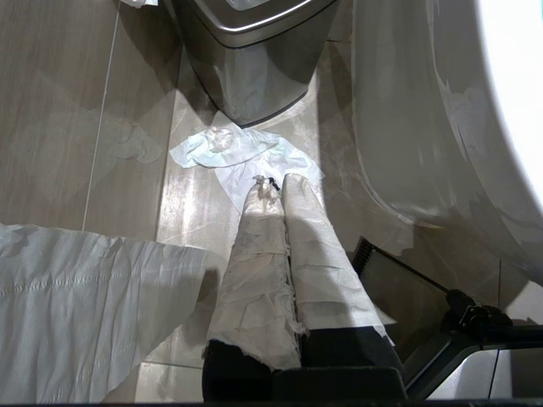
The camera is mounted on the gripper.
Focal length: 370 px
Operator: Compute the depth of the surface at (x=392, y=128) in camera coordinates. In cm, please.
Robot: 61.3
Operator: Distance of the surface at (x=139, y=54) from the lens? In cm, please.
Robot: 49.6
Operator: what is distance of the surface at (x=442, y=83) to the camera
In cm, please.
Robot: 34.2
